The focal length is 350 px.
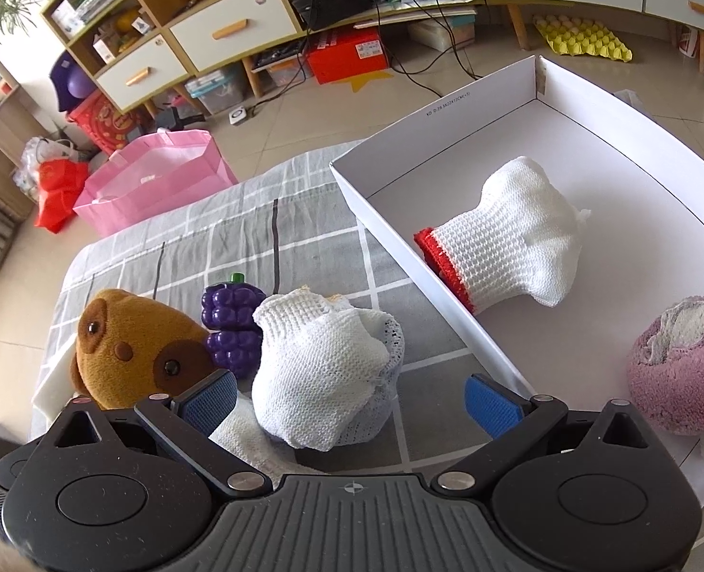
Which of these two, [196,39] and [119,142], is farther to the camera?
[119,142]

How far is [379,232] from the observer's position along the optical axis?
219 mm

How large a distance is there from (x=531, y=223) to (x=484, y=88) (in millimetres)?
155

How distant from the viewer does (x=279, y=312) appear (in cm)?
19.4

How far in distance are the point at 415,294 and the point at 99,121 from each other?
1.518 meters

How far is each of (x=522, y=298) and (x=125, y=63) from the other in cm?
128.9

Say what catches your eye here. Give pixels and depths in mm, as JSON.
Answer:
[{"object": "white box", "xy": [593, 126], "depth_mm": 231}, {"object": "pink bag", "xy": [150, 183], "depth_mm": 358}, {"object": "red-cuffed white glove", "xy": [507, 245], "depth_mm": 163}]

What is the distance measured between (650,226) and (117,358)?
377 millimetres

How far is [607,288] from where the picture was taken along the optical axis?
0.179 meters

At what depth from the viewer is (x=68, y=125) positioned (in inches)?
51.52

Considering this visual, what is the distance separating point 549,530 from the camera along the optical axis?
3.9 cm

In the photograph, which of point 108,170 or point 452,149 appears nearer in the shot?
point 452,149

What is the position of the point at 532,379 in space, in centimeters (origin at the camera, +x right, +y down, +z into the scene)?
(9.7, 5.0, 17.0)

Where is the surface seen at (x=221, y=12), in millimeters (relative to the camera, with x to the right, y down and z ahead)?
(-362, -758, 722)

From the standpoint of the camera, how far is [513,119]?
0.267 meters

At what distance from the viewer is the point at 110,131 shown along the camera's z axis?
1125 mm

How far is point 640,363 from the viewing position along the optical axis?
0.131 m

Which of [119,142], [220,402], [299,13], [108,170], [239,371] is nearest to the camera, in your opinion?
[220,402]
